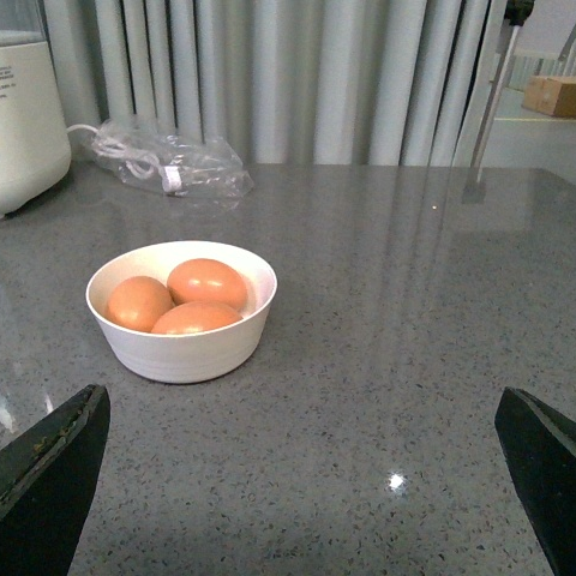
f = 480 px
side-to-side offset of the top egg at (201, 279) from fingertips
left by 4.7 cm
What is the depth gap between the gripper fingertips and the top egg at (201, 279), along the approach direction only?
21.3 cm
tool tip to the white bowl at (185, 359), distance please
17.6 cm
